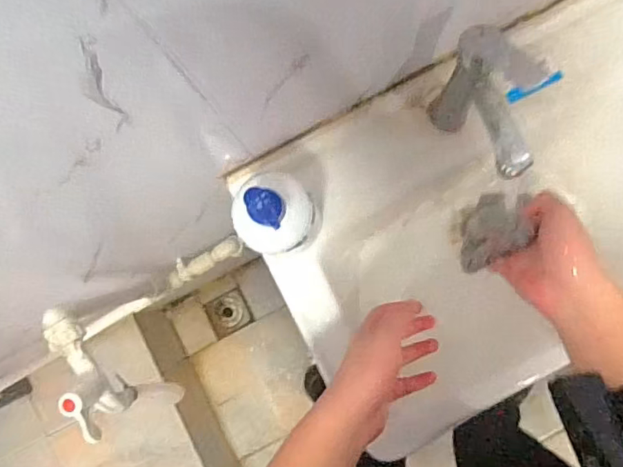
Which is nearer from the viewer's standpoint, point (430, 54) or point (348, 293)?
point (430, 54)

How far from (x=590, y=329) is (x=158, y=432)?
3.412 feet

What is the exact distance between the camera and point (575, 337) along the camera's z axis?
400mm

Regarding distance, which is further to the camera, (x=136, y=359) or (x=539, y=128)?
(x=136, y=359)

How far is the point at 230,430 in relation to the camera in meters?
1.330

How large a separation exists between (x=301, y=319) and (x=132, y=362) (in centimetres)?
77.2

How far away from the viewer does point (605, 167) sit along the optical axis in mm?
593

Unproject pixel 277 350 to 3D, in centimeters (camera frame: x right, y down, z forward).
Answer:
(-9.1, 31.8, 138.2)

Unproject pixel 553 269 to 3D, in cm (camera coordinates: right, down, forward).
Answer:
(20.7, 3.1, 42.8)

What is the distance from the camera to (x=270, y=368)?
1.375 m

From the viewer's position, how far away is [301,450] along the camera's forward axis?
0.384 meters

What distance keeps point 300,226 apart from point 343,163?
0.453 feet

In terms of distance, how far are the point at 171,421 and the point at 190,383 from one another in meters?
0.174

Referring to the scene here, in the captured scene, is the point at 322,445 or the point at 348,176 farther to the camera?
the point at 348,176

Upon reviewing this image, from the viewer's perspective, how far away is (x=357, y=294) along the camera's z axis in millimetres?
601

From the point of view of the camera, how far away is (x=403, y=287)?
64.4 centimetres

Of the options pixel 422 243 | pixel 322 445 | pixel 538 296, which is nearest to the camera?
pixel 322 445

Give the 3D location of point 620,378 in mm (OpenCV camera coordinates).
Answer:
(221, 104, 358)

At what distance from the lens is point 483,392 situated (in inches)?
21.90

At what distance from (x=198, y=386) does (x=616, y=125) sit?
1141 mm

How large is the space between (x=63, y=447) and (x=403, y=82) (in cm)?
112.0

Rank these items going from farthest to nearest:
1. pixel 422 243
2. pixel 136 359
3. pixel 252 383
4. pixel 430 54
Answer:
pixel 252 383 > pixel 136 359 > pixel 422 243 > pixel 430 54

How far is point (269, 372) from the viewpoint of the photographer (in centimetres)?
137.2
